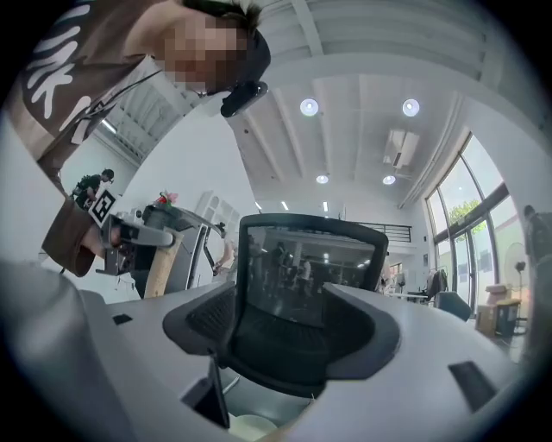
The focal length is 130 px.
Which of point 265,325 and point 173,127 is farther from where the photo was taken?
point 173,127

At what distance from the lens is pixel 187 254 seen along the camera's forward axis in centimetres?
91.4

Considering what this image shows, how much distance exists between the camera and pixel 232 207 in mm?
3002

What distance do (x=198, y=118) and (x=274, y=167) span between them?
6367mm

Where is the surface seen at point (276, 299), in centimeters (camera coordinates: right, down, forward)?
(0.1, 26.8, 40.0)

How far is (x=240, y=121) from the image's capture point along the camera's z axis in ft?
15.605

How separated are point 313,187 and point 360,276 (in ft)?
24.333

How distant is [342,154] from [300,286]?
646.5cm

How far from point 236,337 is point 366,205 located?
7192 millimetres

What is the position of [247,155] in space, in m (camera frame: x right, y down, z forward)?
(-1.559, -3.479, 6.532)

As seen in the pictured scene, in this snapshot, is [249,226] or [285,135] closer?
[249,226]

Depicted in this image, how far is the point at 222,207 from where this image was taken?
269.9 centimetres

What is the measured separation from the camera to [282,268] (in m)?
0.401

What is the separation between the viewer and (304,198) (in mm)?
7591

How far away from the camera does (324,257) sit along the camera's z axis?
0.354m

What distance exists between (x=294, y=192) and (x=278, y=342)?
771.1cm

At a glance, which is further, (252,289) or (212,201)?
(212,201)

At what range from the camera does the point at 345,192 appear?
21.313ft

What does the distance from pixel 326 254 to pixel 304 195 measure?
7.484 metres

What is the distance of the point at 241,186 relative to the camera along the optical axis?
138.36 inches

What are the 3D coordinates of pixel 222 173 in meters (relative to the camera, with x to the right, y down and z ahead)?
(-1.200, -1.069, 2.740)

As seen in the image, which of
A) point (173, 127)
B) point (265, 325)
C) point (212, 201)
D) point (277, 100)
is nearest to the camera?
point (265, 325)

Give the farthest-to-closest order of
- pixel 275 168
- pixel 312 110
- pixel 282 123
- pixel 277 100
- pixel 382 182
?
pixel 275 168
pixel 382 182
pixel 282 123
pixel 277 100
pixel 312 110
